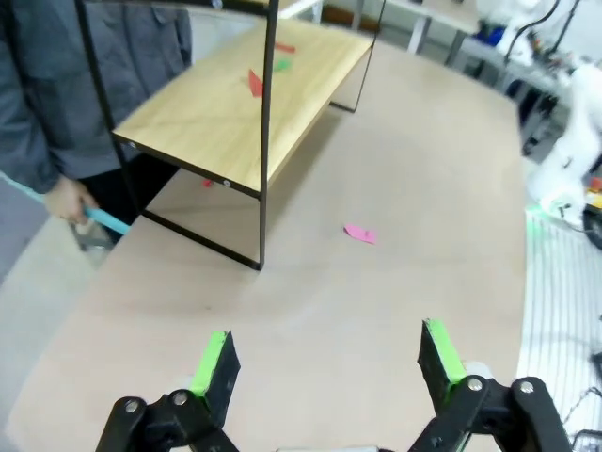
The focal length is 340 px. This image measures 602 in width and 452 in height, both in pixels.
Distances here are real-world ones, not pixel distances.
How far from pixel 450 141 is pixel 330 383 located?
1.764 ft

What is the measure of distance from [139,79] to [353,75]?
1.571 ft

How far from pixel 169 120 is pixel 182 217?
0.536ft

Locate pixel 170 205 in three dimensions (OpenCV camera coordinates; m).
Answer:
(-0.203, -0.040, 0.489)

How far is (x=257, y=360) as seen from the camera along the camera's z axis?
0.38 meters

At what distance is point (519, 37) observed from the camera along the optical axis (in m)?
1.40

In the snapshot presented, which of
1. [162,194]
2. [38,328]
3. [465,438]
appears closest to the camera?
[465,438]

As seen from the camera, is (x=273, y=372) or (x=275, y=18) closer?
(x=275, y=18)

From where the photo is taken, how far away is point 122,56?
0.46 meters

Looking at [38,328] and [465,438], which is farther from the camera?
[38,328]

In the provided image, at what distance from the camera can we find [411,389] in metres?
0.38

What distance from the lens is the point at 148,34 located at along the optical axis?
48.0 centimetres

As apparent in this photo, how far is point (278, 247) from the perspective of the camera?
0.47 meters

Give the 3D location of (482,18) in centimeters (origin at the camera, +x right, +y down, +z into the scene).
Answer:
(109.8, -133.0, 163.1)

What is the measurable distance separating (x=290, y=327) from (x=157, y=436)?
12.95 inches

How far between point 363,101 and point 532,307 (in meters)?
0.59

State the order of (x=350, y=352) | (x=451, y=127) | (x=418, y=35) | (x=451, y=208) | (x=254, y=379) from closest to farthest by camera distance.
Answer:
(x=254, y=379) < (x=350, y=352) < (x=451, y=208) < (x=451, y=127) < (x=418, y=35)

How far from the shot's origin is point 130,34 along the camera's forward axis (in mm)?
452

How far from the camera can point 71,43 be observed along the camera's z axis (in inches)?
14.22

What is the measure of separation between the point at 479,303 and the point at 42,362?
0.62 m

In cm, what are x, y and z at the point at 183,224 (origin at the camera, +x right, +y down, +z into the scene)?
(-17.5, -1.1, 47.3)

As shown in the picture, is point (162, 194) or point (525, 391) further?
point (162, 194)

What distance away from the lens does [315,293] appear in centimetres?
43.8
